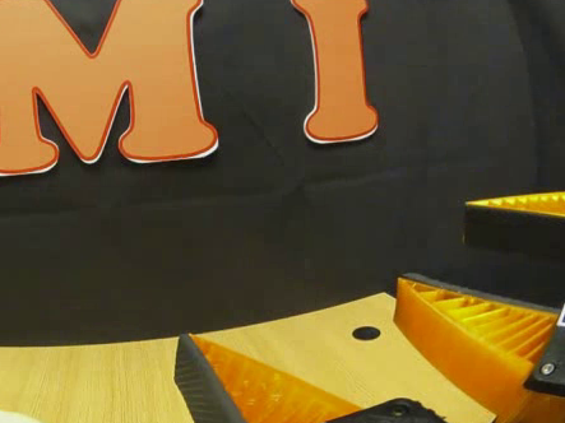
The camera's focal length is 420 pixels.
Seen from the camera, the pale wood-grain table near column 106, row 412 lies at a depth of 50 cm.
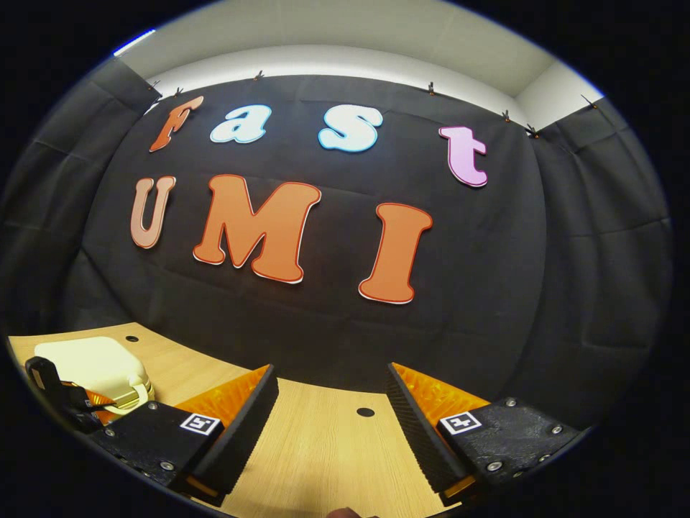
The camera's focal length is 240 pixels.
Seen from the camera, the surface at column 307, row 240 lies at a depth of 60 cm.
